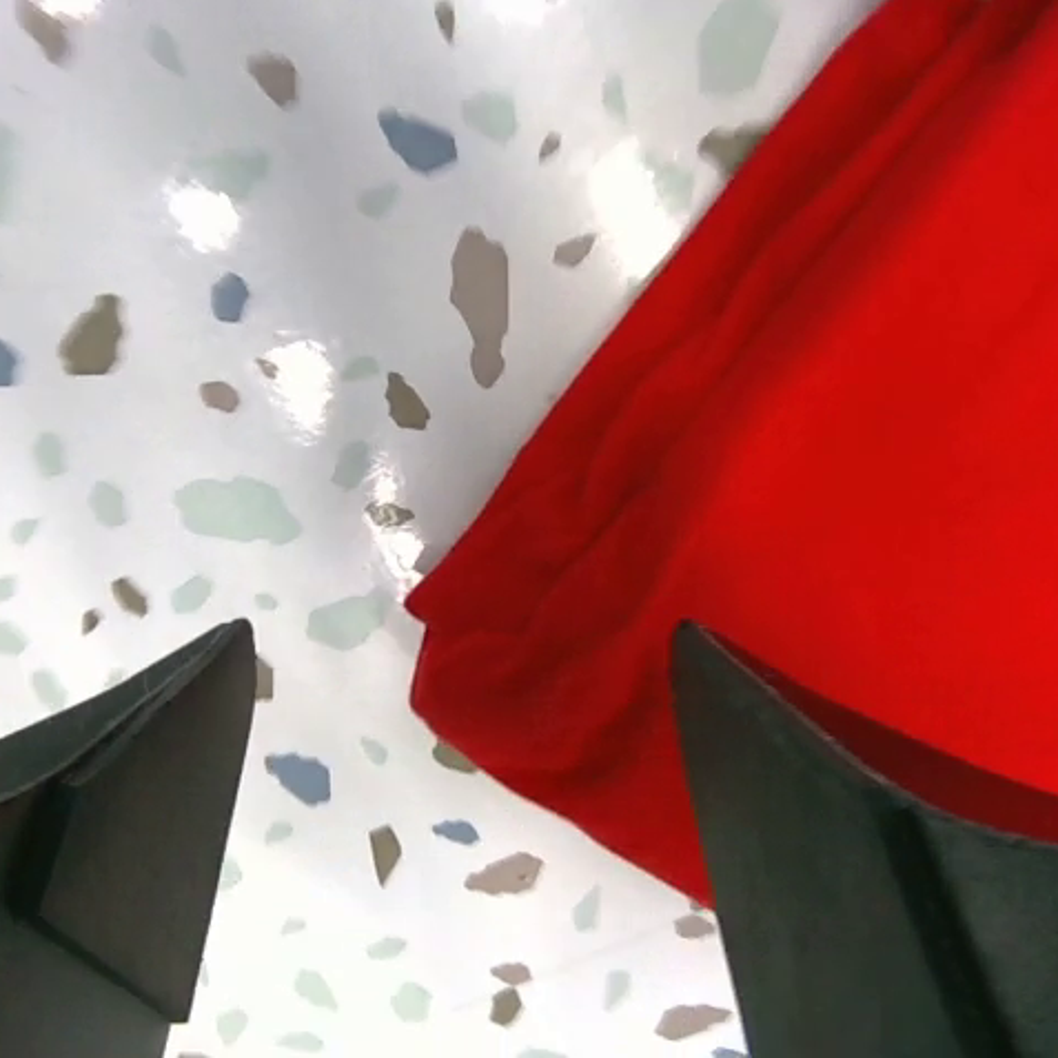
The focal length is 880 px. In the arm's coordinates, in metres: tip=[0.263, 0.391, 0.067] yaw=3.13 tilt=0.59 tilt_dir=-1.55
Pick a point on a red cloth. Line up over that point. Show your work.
Red cloth: pixel (857, 446)
Spot straight below the gripper: (467, 563)
Error right in the image ≈ 0.079 m
Error up in the image ≈ 0.028 m
Image right, in the arm's axes = (cos(yaw), sin(yaw)) = (cos(3.13), sin(3.13)) = (-1.000, 0.012)
Image up, in the arm's axes = (-sin(yaw), cos(yaw)) = (-0.012, -1.000)
Move = error right × image right + error up × image up = 0.079 × (-1.000, 0.012) + 0.028 × (-0.012, -1.000) = (-0.079, -0.027) m
Target = tip + move = (0.263, 0.391) + (-0.079, -0.027) = (0.184, 0.364) m
Distance to move = √((-0.079)² + (-0.027)²) = 0.083 m
Already lined up (within 0.02 m)? 0.083 ≥ 0.02, so no
